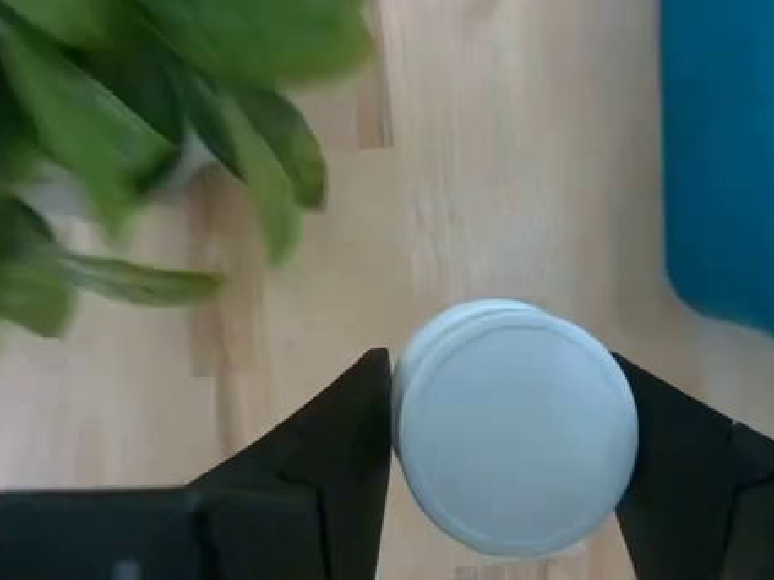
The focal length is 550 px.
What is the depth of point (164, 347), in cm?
16.1
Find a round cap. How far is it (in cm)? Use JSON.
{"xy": [517, 411], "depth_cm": 7.9}
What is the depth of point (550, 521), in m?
0.078
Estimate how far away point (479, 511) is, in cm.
7.8
